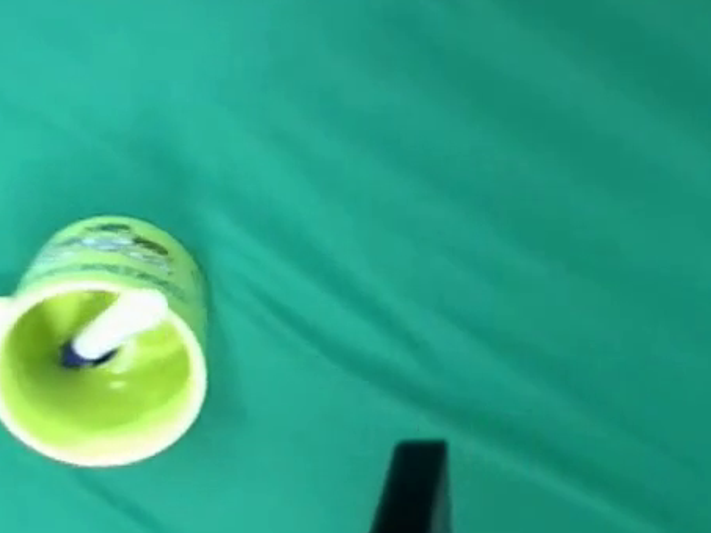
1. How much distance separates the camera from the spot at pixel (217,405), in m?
The camera is 0.626 m from the spot at pixel (217,405).
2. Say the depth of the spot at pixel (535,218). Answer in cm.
It's roughly 60.3 cm from the lens.
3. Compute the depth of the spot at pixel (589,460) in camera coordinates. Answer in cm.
Its depth is about 65.7 cm.
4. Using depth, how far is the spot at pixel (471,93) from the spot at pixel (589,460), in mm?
Just about 228 mm.
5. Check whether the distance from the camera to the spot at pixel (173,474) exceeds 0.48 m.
Yes
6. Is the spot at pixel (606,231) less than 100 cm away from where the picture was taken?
Yes
